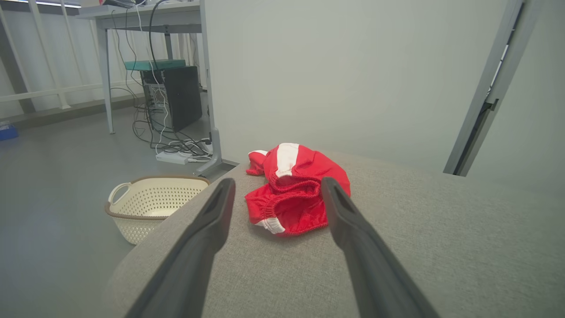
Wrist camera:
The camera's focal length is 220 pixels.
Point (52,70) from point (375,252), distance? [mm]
Roughly 2247 mm in a straight line.
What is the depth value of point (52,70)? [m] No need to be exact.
Somewhere near 1.43 m.
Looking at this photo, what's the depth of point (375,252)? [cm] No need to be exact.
It's 7 cm away.
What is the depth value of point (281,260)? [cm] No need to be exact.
The camera is 24 cm from point (281,260).
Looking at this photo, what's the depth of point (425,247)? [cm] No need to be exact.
Estimated at 26 cm.
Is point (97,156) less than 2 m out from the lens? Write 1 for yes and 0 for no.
1
